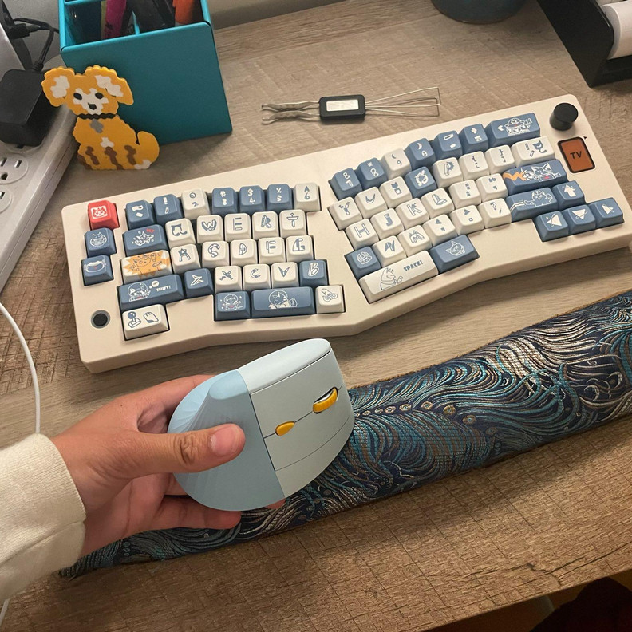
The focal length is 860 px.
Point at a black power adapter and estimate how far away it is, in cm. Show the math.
Position in the image: (20, 109)
Edges: (17, 144), (21, 69)
Size in pixels = √((21 − 17)² + (144 − 69)²) = 75 px
Actual size ≈ 5.1 cm
Depth = focal length × actual size ÷ size in pixels = 860 × 5.1 ÷ 75 = 58.5 cm
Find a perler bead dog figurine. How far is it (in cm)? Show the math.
Position in the image: (101, 117)
Edges: (61, 67), (140, 167)
Size in pixels = √((140 − 61)² + (167 − 67)²) = 127 px
Actual size ≈ 8.5 cm
Depth = focal length × actual size ÷ size in pixels = 860 × 8.5 ÷ 127 = 57.6 cm
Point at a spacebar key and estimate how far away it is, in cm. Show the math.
Position in the image: (398, 277)
Edges: (363, 291), (433, 262)
Size in pixels = √((433 − 363)² + (291 − 262)²) = 76 px
Actual size ≈ 4.7 cm
Depth = focal length × actual size ÷ size in pixels = 860 × 4.7 ÷ 76 = 53.2 cm
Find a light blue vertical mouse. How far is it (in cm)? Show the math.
Position in the image: (270, 424)
Edges: (192, 497), (335, 365)
Size in pixels = √((335 − 192)² + (497 − 365)²) = 195 px
Actual size ≈ 10.5 cm
Depth = focal length × actual size ÷ size in pixels = 860 × 10.5 ÷ 195 = 46.3 cm
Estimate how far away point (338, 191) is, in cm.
55.7
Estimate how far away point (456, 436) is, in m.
0.486
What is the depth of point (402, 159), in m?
0.558
